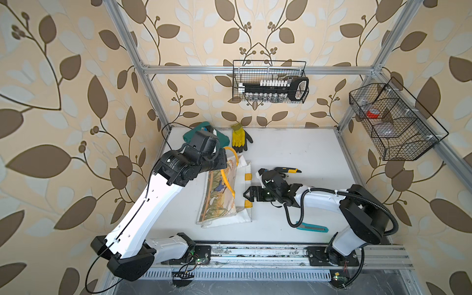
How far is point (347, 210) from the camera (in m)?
0.46
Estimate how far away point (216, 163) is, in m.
0.56
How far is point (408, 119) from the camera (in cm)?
71.6
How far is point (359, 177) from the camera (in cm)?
103.8
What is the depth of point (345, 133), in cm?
123.8
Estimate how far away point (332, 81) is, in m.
1.00
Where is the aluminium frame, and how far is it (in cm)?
(426, 130), 64.5 cm
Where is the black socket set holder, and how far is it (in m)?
(296, 88), 0.848 m
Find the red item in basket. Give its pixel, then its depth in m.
(373, 113), 0.819 m
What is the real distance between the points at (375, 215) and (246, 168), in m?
0.58
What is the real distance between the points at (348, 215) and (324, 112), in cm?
84.4
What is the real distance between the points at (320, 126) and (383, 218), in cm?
86.7
